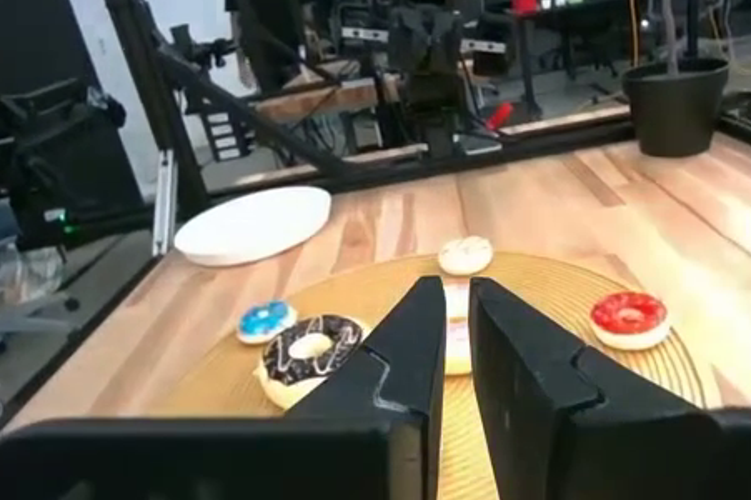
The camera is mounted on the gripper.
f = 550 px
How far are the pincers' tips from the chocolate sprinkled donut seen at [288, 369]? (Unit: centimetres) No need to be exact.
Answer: 26
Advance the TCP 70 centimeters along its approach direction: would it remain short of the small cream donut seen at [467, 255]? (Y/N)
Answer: N
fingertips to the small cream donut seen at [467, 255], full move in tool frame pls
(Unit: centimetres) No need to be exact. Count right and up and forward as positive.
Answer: 3, -14, 33
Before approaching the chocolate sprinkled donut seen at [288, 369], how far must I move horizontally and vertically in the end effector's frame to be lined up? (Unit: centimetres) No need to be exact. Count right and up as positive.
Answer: -9, -15
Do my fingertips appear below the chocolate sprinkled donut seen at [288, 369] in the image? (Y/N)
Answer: N
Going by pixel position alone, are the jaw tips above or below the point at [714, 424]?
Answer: above
